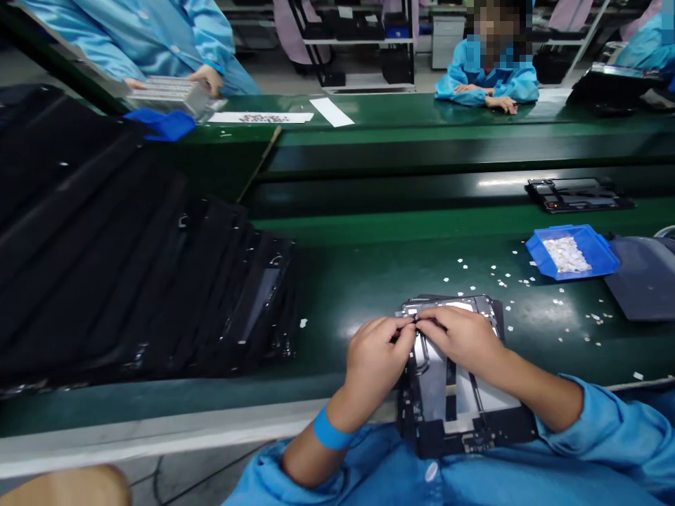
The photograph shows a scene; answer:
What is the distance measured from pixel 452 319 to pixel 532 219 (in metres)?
0.420

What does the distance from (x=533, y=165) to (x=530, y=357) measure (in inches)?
40.71

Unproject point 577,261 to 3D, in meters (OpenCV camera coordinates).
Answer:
(0.475, 0.023, 0.315)

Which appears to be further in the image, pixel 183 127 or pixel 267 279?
pixel 183 127

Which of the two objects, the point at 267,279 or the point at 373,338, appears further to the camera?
the point at 267,279

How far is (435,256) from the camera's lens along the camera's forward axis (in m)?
0.440

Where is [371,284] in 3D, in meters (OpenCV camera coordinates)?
(0.065, 0.082, 0.447)

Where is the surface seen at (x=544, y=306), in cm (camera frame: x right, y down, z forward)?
(36.5, 13.4, 30.6)

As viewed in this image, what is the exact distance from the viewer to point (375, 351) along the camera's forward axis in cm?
27.0

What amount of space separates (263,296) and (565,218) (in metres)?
0.658

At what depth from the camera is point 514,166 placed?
0.769 metres

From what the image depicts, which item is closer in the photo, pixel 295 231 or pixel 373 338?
pixel 373 338

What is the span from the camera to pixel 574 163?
73.0cm

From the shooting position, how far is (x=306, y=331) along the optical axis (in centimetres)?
43.8

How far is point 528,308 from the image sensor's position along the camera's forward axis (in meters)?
0.315

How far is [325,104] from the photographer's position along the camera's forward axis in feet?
3.164

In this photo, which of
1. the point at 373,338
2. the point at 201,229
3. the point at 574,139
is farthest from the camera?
the point at 574,139

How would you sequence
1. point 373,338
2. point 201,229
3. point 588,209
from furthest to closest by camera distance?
point 588,209 > point 201,229 > point 373,338

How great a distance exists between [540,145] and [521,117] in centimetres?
16.5

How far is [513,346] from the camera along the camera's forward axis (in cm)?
29.6

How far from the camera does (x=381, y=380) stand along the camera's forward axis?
26.3 centimetres

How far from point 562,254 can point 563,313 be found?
162 mm

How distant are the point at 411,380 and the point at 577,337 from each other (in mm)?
303
